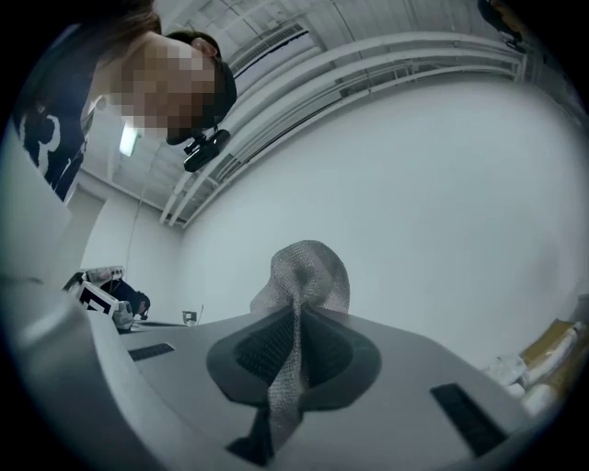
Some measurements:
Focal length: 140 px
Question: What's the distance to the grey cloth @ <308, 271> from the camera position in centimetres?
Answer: 12.0 centimeters

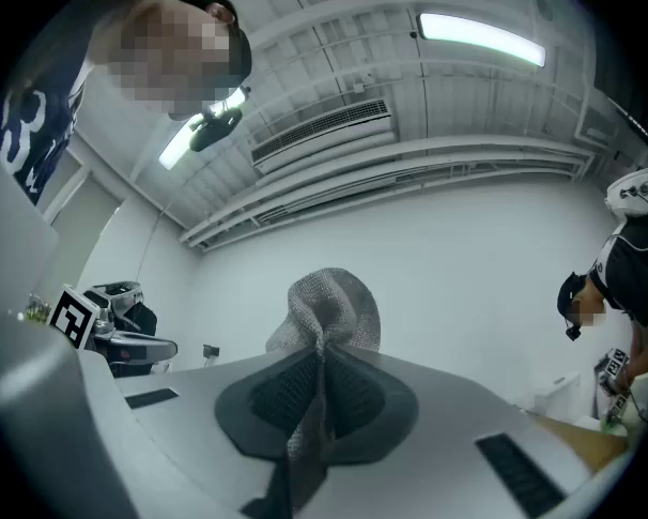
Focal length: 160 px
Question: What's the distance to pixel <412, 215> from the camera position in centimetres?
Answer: 139.6 centimeters

